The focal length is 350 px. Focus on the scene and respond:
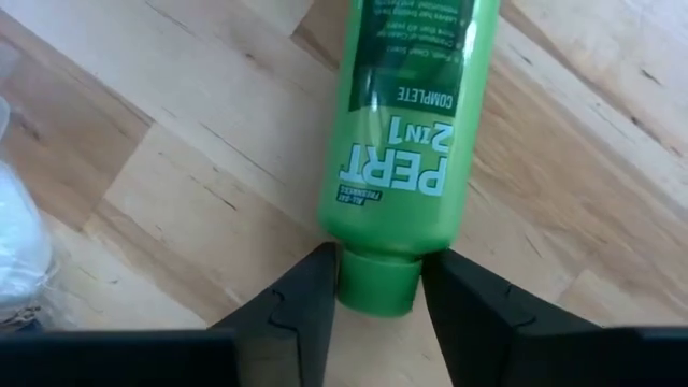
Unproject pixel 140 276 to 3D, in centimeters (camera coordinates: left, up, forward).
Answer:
(6.7, -2.7, 11.1)

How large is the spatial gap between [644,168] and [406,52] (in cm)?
8.8

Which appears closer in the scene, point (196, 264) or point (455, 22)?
point (455, 22)

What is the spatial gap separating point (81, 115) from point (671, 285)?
0.195 meters

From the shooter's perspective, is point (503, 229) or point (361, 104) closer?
point (361, 104)

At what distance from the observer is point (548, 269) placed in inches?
4.40

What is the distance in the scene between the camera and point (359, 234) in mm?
86

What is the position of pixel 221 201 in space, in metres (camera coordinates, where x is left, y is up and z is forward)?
(0.040, -0.002, 0.109)

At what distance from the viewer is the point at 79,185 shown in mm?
108

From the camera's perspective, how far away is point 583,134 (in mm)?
108

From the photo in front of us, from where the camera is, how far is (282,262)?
11.1 centimetres

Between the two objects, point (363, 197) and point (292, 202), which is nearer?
point (363, 197)

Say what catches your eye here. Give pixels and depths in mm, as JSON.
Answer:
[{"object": "bright green tube", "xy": [409, 141], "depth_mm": 83}]

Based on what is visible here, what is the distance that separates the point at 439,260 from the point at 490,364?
2.8cm

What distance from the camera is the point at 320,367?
7.9 cm

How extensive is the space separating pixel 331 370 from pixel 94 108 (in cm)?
11.2

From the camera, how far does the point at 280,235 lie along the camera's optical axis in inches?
4.33

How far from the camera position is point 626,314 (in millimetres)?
113
